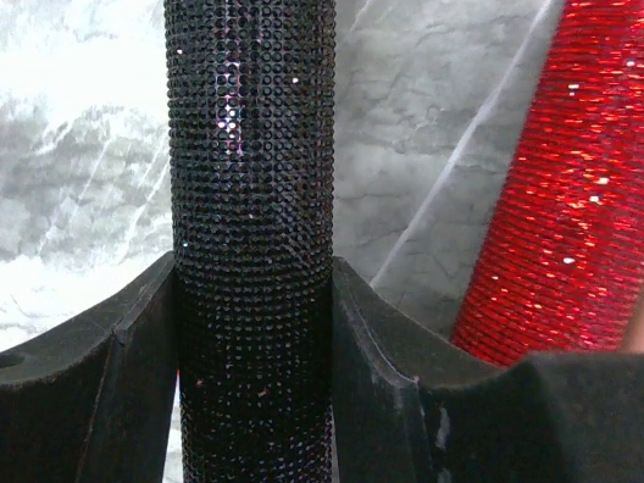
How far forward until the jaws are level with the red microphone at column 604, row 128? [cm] roughly 0.9 cm
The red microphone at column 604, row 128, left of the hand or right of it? right
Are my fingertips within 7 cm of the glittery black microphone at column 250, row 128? yes
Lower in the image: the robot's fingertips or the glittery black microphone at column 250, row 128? the robot's fingertips
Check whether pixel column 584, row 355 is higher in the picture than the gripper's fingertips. no
